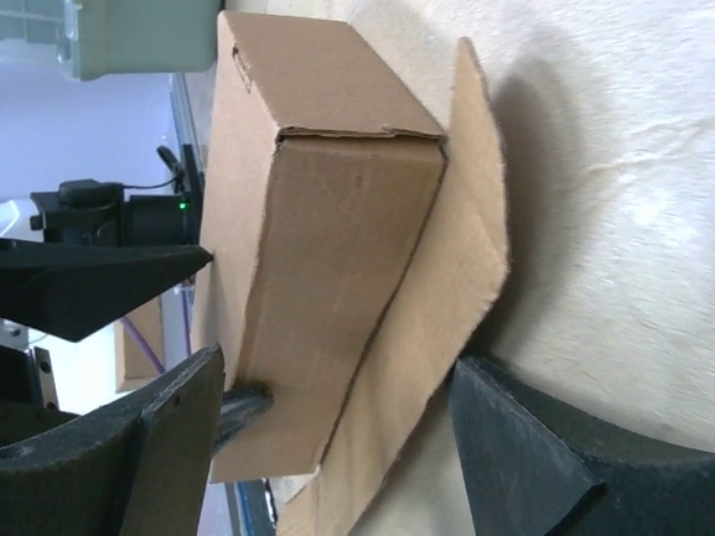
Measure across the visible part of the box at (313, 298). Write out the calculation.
Physical size ≈ 18.3 cm
Opposite edges: (299, 473), (337, 22)
Size in the image = √((337 − 299)² + (473 − 22)²) = 453 px
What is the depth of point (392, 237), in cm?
15.7
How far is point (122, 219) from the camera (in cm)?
50.8
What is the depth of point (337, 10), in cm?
22.7
